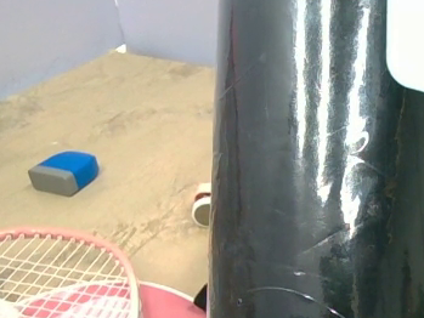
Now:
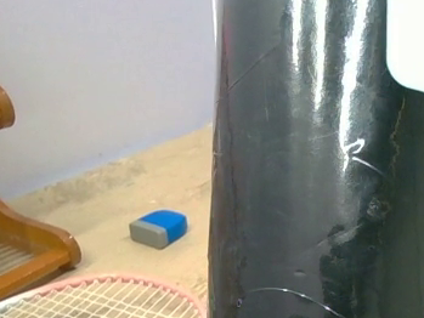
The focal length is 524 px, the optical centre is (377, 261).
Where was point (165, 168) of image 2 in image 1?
[65, 103]
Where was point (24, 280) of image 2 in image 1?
out of view
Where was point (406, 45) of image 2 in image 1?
moved
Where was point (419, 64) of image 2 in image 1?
moved
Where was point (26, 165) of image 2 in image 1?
out of view
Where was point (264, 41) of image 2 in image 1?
moved
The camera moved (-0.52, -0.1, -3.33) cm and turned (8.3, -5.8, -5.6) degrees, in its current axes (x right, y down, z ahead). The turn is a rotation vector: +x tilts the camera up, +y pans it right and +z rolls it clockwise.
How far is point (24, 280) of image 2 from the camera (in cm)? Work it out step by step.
Match in image 1: out of view, so can't triangulate
Estimated depth ≈ 46.5 cm
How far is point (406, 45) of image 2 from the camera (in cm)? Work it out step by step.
Match in image 1: it moved, so can't triangulate
Estimated depth ≈ 11.6 cm
